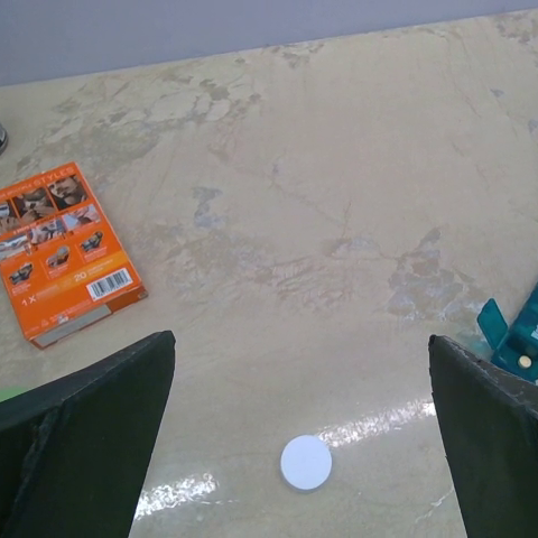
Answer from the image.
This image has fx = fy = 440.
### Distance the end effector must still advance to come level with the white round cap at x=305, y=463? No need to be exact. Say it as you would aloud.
Thirty millimetres.

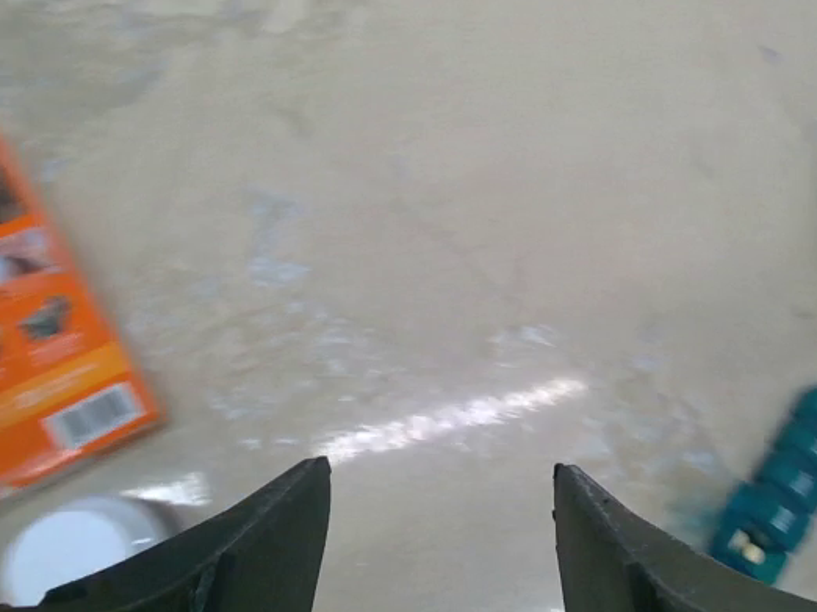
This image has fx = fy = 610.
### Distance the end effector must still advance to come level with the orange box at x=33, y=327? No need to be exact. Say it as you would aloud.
One hundred twenty millimetres.

